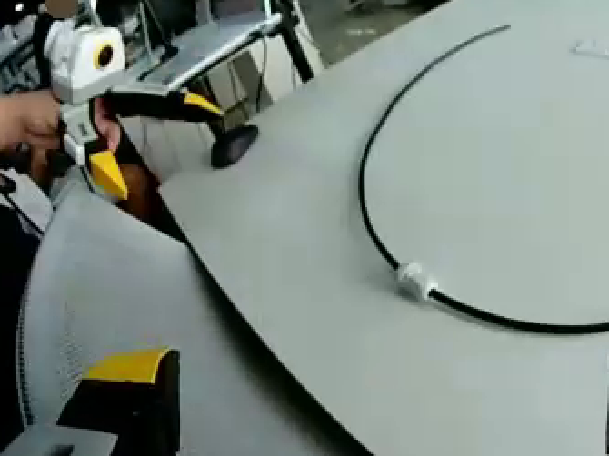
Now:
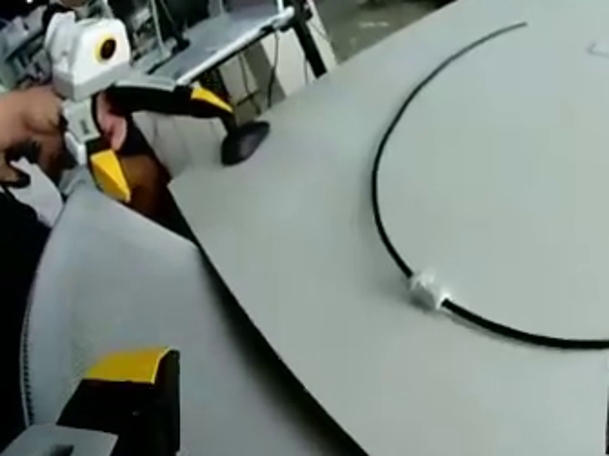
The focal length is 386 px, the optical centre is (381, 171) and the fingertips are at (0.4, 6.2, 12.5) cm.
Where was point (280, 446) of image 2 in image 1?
[275, 439]
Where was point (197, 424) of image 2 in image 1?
[194, 422]
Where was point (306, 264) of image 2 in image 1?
[296, 261]
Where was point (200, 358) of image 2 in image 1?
[196, 357]
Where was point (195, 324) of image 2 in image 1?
[189, 324]
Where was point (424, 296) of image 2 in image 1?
[411, 287]
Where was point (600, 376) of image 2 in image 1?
[599, 373]
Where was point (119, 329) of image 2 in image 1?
[114, 330]
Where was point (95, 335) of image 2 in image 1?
[91, 336]
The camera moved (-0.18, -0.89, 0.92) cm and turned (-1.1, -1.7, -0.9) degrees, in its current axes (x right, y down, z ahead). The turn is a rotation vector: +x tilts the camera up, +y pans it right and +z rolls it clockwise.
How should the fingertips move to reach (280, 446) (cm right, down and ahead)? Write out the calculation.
Same point in image 1: (275, 439)
Lens distortion: too large to triangulate
Depth by eye ≈ 20.2 cm
Right of the camera ≈ -6.7 cm
Down from the camera ≈ 18.2 cm
From the fingertips = (right, down, depth) - fingertips = (-6.7, 18.2, 20.2) - (0.4, 6.2, 12.5) = (-7.1, 12.0, 7.7) cm
If I closed now, would that point be between the fingertips? no
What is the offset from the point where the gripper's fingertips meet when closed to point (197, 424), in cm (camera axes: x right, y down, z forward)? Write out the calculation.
Same point in image 1: (194, 422)
Lens distortion: too large to triangulate
Depth by eye ≈ 18.7 cm
Right of the camera ≈ -11.8 cm
Down from the camera ≈ 16.2 cm
From the fingertips = (right, down, depth) - fingertips = (-11.8, 16.2, 18.7) - (0.4, 6.2, 12.5) = (-12.2, 10.0, 6.2) cm
If I closed now, would that point be between the fingertips? no
